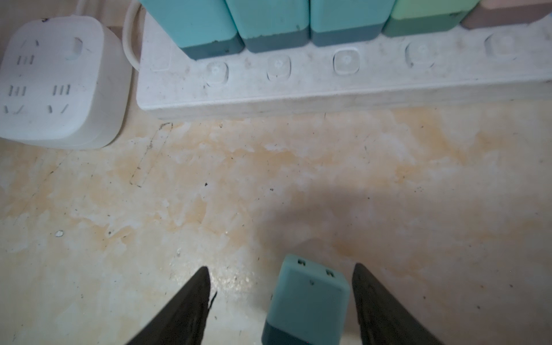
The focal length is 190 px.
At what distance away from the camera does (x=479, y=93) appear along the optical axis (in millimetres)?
118

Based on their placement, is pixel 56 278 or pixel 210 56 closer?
pixel 210 56

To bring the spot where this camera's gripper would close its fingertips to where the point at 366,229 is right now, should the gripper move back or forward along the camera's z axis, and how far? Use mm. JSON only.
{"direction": "forward", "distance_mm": 36}

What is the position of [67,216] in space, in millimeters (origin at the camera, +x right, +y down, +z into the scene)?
(-181, 38, 164)

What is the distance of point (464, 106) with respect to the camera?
0.434ft

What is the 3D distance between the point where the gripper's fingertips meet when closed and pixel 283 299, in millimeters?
18

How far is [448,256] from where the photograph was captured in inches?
4.78

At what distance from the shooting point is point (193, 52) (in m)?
0.124

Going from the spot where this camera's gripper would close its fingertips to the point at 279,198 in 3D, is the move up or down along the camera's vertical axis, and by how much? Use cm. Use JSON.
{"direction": "up", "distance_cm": 3.0}

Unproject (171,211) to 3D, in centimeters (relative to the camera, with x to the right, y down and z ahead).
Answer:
(-8.5, 3.2, 15.2)

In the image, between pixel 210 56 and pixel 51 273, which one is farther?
pixel 51 273

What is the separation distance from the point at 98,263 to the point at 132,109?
0.122 meters

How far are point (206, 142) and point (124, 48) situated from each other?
4.11 inches

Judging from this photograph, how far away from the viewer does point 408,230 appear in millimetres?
127

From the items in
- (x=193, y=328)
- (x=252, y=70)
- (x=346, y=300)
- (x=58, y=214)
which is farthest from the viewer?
(x=58, y=214)

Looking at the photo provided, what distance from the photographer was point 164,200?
154mm

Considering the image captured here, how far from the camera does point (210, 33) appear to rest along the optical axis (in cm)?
11.0

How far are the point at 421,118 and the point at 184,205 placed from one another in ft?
0.604

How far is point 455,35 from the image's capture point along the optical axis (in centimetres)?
10.7

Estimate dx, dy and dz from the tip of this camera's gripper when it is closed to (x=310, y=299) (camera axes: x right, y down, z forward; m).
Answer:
(0.017, 0.014, 0.008)

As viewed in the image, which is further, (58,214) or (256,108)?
(58,214)

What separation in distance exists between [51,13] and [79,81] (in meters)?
0.140

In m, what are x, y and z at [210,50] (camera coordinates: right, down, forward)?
(-0.044, -0.070, 0.123)

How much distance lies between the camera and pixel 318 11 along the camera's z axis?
9.5 centimetres

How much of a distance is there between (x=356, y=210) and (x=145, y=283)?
165 millimetres

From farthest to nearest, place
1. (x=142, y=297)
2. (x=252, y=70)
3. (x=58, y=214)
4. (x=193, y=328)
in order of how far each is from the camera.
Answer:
(x=58, y=214), (x=142, y=297), (x=252, y=70), (x=193, y=328)

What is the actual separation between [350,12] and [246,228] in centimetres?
13.6
